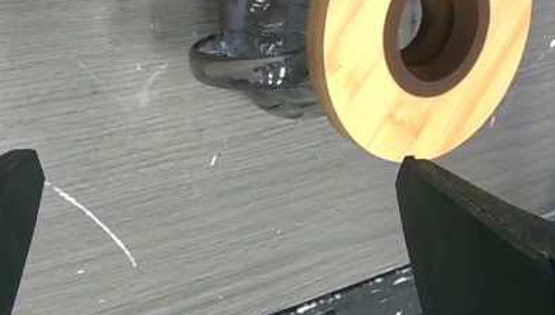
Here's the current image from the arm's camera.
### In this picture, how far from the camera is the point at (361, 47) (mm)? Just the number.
240

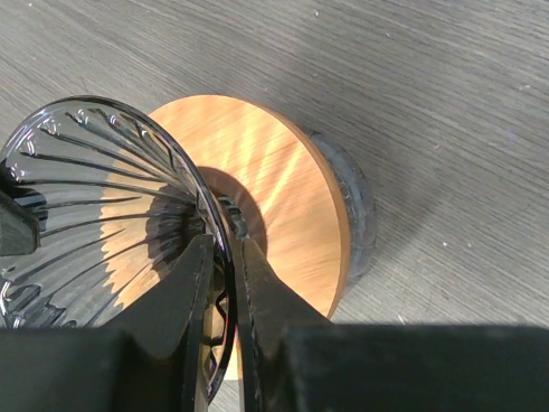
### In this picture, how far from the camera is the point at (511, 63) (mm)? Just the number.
241

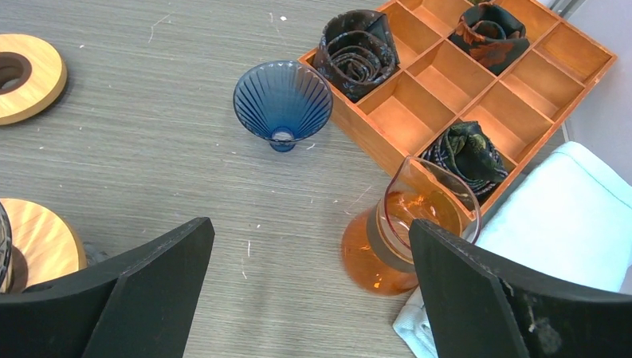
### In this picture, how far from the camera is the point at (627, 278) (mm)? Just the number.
384

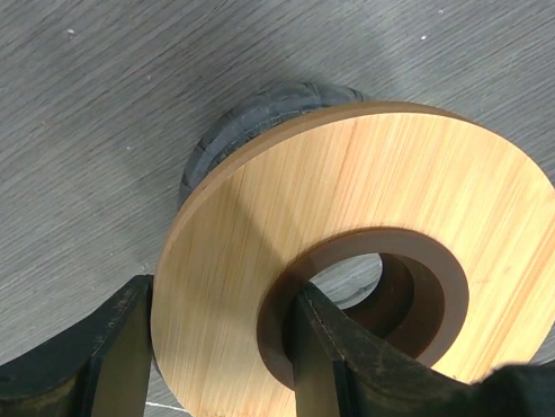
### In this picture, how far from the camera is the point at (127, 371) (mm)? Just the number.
104

